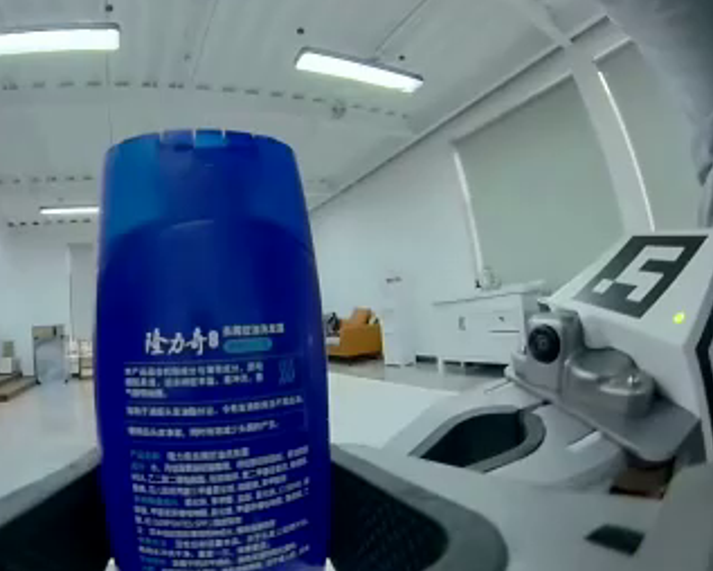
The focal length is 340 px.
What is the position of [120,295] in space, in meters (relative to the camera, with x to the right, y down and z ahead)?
(-0.049, 0.002, 0.061)

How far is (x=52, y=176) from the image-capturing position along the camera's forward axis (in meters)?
2.922

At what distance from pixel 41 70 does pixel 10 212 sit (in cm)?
289.1

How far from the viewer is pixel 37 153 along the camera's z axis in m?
2.395

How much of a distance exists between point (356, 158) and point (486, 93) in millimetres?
1931

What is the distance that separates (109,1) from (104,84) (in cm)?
87.3

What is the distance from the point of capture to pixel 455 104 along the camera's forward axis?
148.52 inches

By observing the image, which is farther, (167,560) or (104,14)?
(104,14)

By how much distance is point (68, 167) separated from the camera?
113.71 inches

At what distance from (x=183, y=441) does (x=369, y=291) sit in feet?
17.339

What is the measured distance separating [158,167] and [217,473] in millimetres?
71

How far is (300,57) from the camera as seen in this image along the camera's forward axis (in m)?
2.178

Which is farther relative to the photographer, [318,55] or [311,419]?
[318,55]

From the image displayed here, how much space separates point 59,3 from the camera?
1.144 meters

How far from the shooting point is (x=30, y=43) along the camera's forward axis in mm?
1077

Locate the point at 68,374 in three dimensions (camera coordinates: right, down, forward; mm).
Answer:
(-3962, 1359, 3574)

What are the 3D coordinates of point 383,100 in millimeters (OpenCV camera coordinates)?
(383, -1931, 3506)

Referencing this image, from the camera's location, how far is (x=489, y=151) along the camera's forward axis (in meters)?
3.845

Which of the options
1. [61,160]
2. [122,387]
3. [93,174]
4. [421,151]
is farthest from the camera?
[421,151]

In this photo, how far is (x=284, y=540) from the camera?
0.240 feet

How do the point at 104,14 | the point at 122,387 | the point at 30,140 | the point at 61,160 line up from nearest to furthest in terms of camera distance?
the point at 122,387 → the point at 104,14 → the point at 30,140 → the point at 61,160

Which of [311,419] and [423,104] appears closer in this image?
[311,419]

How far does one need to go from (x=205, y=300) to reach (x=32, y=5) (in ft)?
8.647
